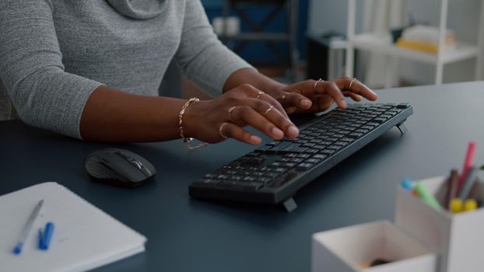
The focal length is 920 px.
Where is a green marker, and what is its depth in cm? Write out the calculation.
Location: (427, 197)
Edge pixels: (415, 184), (440, 210)
Size in the image = √((440 - 415)² + (210 - 184)²) = 36 px
True size ≈ 3.7 cm
Depth = focal length × true size / size in the image = 920 × 3.7 / 36 = 94.6 cm
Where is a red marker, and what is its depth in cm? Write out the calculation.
Location: (467, 165)
Edge pixels: (457, 194), (473, 141)
Size in the image = √((473 - 457)² + (194 - 141)²) = 55 px
True size ≈ 5.9 cm
Depth = focal length × true size / size in the image = 920 × 5.9 / 55 = 98.7 cm
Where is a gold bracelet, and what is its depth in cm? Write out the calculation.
Location: (181, 130)
Edge pixels: (185, 102), (191, 149)
Size in the image = √((191 - 185)² + (149 - 102)²) = 47 px
True size ≈ 7.6 cm
Depth = focal length × true size / size in the image = 920 × 7.6 / 47 = 148.8 cm
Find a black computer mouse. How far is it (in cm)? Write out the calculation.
Location: (119, 168)
Edge pixels: (84, 162), (156, 173)
Size in the image = √((156 - 84)² + (173 - 162)²) = 73 px
True size ≈ 10.4 cm
Depth = focal length × true size / size in the image = 920 × 10.4 / 73 = 131.1 cm
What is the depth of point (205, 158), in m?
1.435
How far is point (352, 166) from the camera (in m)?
1.383
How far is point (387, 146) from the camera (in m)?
1.487
